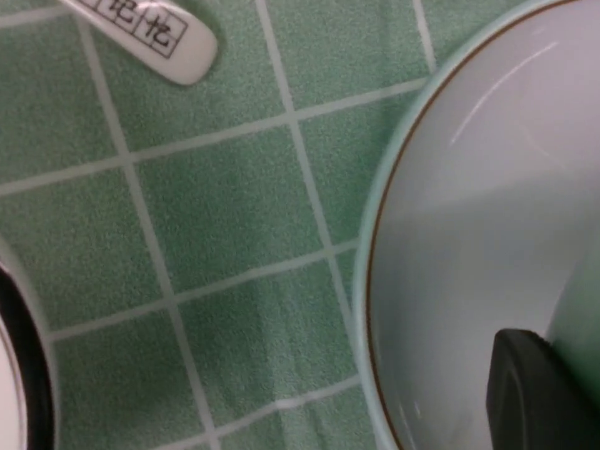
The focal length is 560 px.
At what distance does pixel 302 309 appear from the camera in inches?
6.40

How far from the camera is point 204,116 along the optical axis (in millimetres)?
152

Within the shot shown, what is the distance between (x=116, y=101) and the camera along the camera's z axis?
14.8 cm

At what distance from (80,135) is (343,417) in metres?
0.108

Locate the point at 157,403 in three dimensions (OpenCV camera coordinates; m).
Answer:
(-0.039, 0.049, 0.156)

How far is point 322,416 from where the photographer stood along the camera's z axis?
167 millimetres

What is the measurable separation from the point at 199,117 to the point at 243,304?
5.3cm

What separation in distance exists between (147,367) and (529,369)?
0.329 ft

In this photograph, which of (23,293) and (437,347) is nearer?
(23,293)

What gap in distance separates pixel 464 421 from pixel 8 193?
0.137 meters

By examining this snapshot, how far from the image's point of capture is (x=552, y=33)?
156mm

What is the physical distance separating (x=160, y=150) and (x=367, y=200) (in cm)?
5.9

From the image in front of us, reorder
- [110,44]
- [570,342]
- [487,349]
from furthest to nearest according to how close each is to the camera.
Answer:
1. [487,349]
2. [110,44]
3. [570,342]

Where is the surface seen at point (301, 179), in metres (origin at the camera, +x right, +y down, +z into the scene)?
(0.000, -0.013, 0.159)

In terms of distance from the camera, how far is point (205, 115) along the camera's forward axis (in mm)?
153

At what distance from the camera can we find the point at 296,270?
6.35 inches

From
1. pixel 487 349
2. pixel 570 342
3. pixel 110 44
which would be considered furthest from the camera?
pixel 487 349

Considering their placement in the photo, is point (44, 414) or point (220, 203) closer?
point (44, 414)

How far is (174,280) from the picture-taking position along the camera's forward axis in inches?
6.06

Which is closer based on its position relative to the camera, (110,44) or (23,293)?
(23,293)

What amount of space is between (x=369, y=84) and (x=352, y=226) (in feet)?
0.136

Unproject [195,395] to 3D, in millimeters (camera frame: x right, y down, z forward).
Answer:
(-29, 47, 158)

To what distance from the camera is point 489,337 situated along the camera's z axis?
0.546ft
